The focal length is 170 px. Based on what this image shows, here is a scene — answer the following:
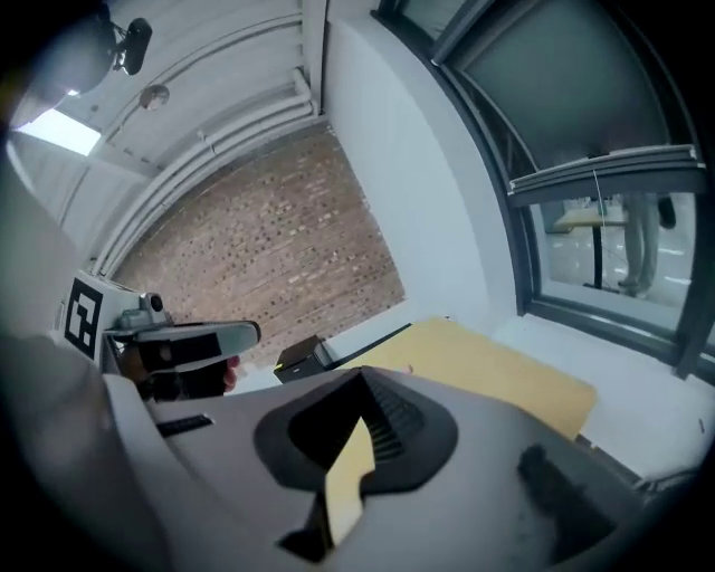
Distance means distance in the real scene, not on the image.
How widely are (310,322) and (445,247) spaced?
1.490m

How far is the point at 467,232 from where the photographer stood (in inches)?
27.20

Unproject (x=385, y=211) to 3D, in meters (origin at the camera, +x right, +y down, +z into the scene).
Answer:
(0.220, -0.671, 1.402)

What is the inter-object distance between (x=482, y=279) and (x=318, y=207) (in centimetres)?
154.7

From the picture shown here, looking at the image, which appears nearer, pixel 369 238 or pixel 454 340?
pixel 454 340

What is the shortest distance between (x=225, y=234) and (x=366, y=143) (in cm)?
162.1

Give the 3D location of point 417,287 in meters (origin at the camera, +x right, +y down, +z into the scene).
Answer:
(0.528, -0.001, 1.537)

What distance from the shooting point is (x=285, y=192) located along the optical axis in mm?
1501

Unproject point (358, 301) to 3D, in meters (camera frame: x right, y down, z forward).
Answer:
(-0.031, 0.145, 1.828)

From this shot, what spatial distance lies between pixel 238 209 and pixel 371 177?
1.378 meters

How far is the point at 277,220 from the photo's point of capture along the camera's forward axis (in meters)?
1.539

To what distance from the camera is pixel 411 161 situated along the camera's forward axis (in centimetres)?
77.5

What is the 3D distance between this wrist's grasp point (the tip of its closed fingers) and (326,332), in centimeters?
181.8

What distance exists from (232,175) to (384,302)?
219.9 centimetres

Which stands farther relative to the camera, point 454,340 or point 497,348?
point 454,340

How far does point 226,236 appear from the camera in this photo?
4.791 ft

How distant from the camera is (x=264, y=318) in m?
1.683

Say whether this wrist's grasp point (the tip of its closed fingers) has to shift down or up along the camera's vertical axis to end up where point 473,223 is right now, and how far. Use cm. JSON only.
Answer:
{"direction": "up", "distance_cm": 33.9}

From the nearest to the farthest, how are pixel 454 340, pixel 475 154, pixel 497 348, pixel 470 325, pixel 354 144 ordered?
pixel 497 348
pixel 454 340
pixel 475 154
pixel 470 325
pixel 354 144

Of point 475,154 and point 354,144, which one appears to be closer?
point 475,154

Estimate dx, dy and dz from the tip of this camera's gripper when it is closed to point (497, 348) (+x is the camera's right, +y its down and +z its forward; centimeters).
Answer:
(38.1, 11.2, 26.7)

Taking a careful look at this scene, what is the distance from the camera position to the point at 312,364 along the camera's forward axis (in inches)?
54.41

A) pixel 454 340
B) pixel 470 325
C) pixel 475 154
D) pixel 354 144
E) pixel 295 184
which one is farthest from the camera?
pixel 295 184

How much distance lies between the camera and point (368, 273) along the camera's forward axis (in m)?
1.796

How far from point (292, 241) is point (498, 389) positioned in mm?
1797

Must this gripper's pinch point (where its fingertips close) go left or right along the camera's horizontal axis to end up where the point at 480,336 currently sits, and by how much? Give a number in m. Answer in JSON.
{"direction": "right", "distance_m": 0.375}

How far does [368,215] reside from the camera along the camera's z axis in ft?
5.543
